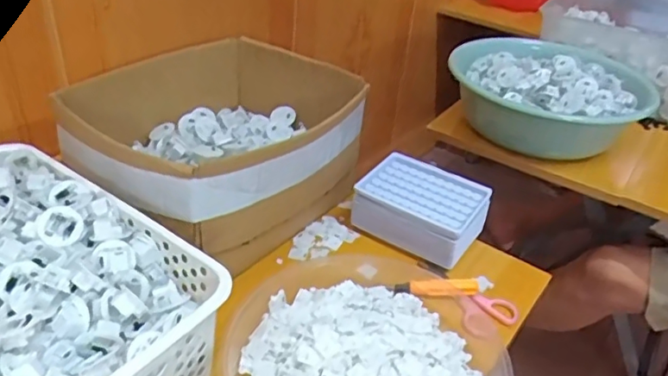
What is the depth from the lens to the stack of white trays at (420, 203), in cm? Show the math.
Edge pixels: (354, 184), (480, 233)
True size across the view ≈ 15.6 cm
Size in the image = sqrt((480 - 354)^2 + (233 - 184)^2) = 135 px
Focal length ≈ 560 px
Depth = focal length * true size / size in the image = 560 * 15.6 / 135 = 64.7 cm
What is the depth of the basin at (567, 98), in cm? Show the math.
Edge pixels: (447, 63), (661, 102)
True size across the view ≈ 33.4 cm
Size in the image = sqrt((661 - 447)^2 + (102 - 63)^2) = 218 px
Depth = focal length * true size / size in the image = 560 * 33.4 / 218 = 85.8 cm
